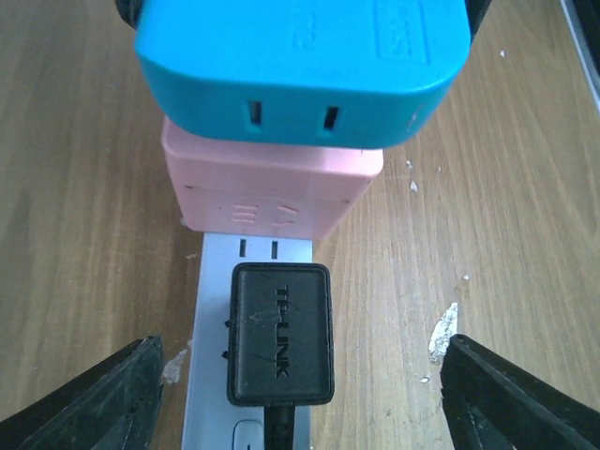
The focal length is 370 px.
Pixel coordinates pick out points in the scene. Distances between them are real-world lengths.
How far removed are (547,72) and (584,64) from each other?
3.5 cm

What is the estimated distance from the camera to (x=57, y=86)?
7.34 inches

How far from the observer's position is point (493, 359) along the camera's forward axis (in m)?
0.076

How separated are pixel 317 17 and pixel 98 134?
15.8 centimetres

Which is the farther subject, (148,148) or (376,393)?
(148,148)

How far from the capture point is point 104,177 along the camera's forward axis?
17.5cm

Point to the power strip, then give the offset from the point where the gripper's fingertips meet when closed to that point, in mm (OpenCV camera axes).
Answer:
(214, 281), offset (-33, -14, 44)

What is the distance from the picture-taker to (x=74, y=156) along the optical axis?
0.176 metres

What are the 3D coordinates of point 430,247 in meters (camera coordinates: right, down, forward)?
(0.068, 0.010, 0.190)

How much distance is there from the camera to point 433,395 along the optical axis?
6.51 inches

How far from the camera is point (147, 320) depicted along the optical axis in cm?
15.7

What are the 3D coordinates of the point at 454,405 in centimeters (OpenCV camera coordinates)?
(3.8, 4.3, 8.9)

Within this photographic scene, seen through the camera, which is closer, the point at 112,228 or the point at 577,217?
the point at 112,228

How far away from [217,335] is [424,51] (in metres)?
0.112

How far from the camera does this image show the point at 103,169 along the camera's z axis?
176 mm

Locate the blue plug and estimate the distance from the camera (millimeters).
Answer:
(300,56), 58 millimeters

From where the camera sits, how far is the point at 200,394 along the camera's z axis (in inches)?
4.95

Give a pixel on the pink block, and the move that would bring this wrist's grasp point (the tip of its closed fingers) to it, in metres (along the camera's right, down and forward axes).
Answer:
(272,192), offset (-0.008, -0.045, 0.013)

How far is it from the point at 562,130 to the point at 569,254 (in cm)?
8.5

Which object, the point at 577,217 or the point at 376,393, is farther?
the point at 577,217
